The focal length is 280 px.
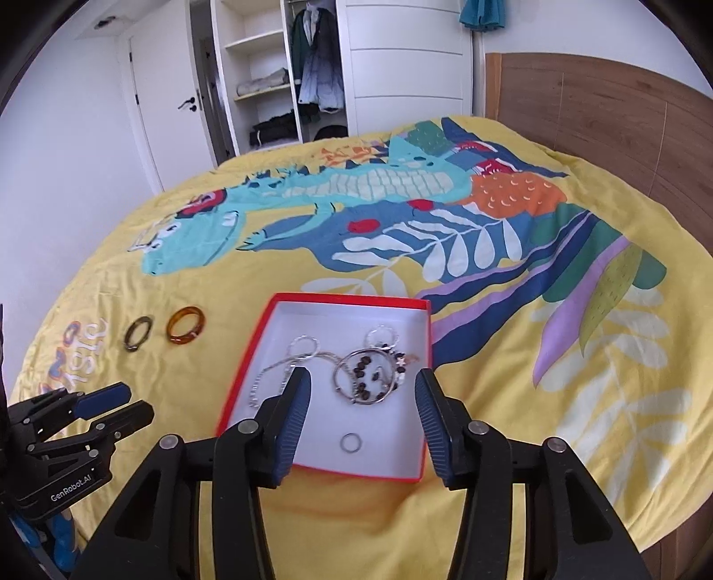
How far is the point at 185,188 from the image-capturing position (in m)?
0.949

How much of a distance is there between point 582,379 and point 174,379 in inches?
20.60

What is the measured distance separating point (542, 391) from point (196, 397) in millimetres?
414

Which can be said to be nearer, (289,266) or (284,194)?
(289,266)

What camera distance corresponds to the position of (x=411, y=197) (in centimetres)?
58.7

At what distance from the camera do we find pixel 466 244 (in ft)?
1.449

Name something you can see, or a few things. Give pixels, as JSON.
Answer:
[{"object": "dark beaded bracelet", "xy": [361, 373]}, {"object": "plain little ring", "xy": [351, 443]}]

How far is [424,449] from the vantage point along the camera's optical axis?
0.222 metres

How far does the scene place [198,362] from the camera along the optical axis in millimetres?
330

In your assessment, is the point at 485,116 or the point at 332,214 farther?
the point at 485,116

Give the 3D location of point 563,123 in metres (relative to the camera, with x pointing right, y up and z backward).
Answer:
(0.712, 0.640, -0.613)

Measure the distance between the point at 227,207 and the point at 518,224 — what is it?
726mm

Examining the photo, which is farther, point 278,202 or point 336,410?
point 278,202

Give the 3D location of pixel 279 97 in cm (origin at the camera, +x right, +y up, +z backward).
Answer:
(-54.8, 136.4, -137.0)

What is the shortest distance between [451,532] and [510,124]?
1.426 metres

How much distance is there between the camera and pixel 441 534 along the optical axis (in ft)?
0.573

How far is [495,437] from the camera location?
0.070 meters

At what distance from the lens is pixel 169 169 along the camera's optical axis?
167.0cm
